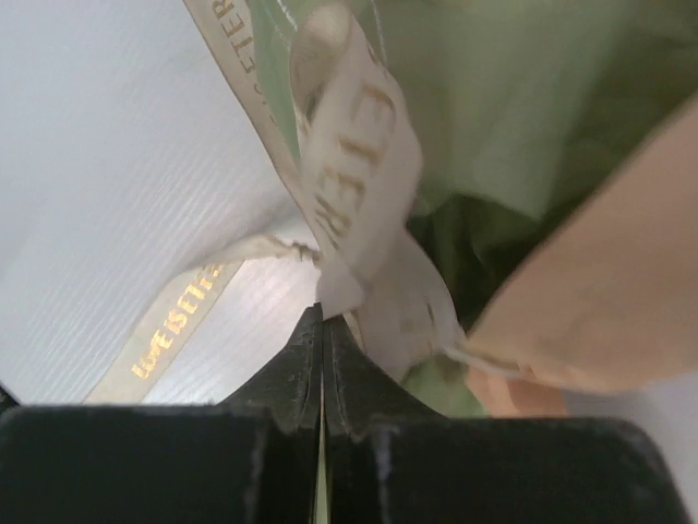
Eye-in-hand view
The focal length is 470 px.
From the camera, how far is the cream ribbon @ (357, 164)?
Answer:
Looks like 0.107 meters.
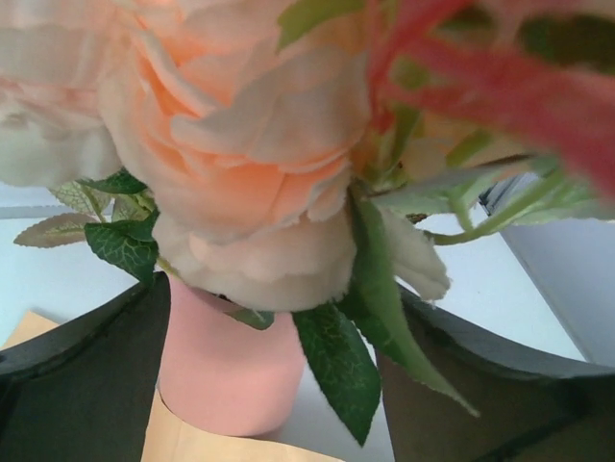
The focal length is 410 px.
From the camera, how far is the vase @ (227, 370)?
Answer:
Looks like 0.223 meters.
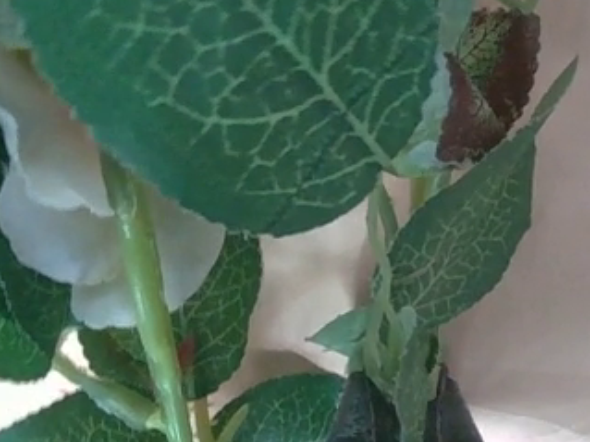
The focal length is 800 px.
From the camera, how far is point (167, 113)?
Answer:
Looks like 0.082 meters.
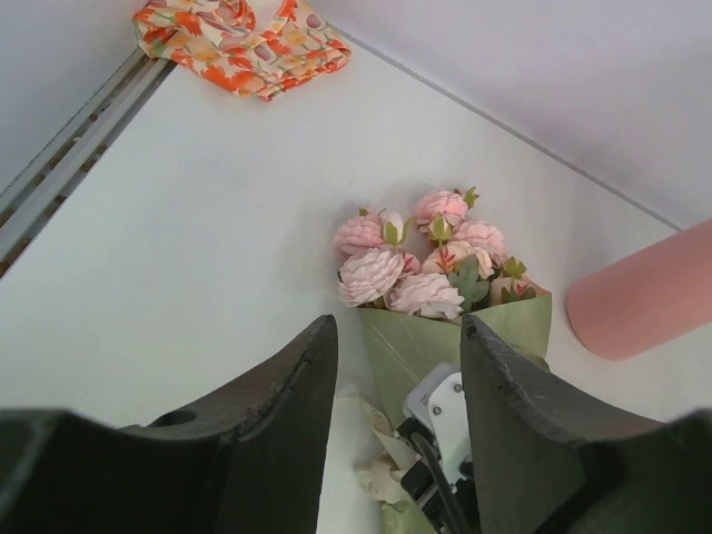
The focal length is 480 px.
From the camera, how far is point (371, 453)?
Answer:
Looks like 0.463 meters.
